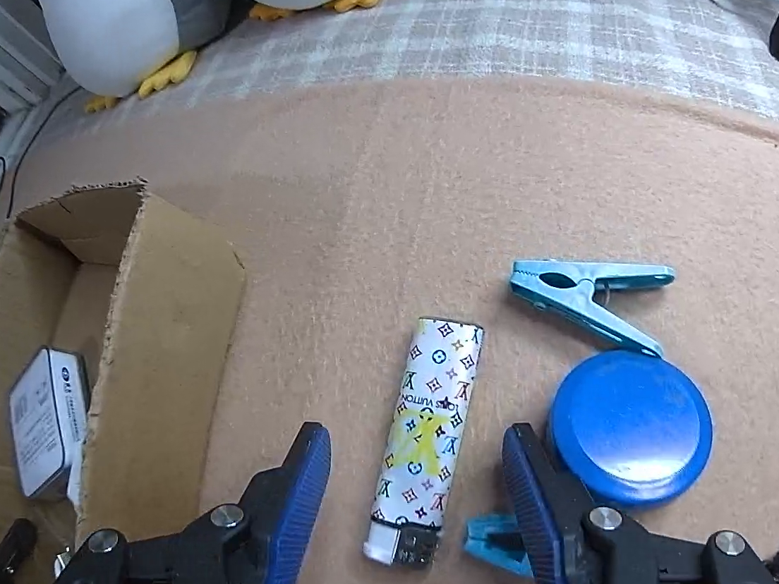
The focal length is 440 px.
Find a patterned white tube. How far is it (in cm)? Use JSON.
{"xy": [418, 466], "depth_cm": 12.8}
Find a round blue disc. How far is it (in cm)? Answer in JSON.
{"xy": [630, 422], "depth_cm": 10.5}
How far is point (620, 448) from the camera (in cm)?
10.2
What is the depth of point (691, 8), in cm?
16.4
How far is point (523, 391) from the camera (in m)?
0.136
